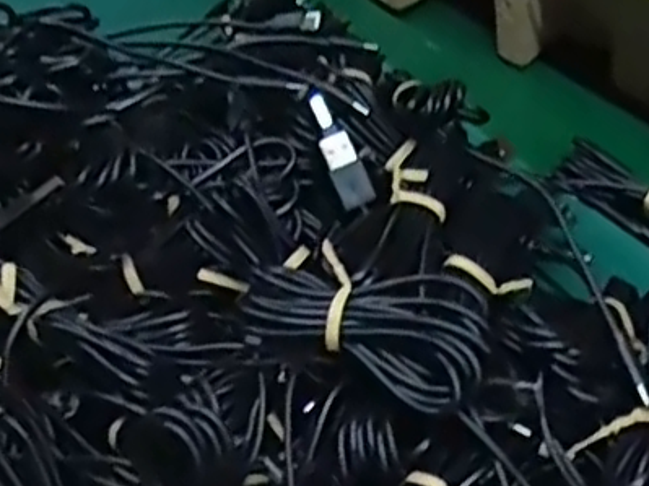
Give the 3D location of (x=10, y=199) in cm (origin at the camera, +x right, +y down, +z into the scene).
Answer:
(-12.3, -1.8, 38.6)

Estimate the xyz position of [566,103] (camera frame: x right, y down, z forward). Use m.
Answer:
(0.136, -0.078, 0.534)

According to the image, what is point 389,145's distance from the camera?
1.315 ft

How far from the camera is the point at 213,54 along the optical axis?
0.410 meters

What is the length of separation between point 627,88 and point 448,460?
271mm

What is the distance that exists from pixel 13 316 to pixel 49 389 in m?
0.043

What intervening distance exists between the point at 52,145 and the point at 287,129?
98 mm

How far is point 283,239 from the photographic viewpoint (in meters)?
0.352

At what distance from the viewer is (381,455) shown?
1.036ft

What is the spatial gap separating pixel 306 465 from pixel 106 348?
0.078 metres

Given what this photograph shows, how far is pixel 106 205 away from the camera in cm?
37.0

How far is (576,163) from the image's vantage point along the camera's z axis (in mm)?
472

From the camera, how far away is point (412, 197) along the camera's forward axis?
0.370 meters

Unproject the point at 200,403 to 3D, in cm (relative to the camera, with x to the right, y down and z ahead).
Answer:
(-3.6, 4.7, 29.1)

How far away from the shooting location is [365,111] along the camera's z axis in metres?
0.393

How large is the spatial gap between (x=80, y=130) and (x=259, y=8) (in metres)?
0.111

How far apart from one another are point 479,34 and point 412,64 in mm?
50

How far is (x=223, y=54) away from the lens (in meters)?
0.412
